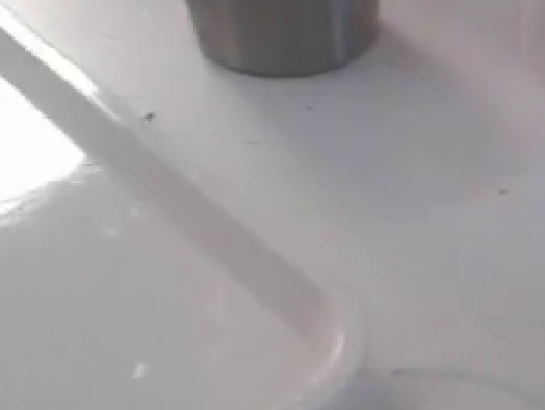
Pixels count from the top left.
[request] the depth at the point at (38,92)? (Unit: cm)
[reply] It's 31.1 cm away.
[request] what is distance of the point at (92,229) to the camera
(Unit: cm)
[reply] Somewhere near 25.7 cm.
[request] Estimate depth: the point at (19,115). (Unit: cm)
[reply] Roughly 30.1 cm from the viewpoint.
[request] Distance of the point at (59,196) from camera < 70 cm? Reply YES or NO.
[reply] YES.
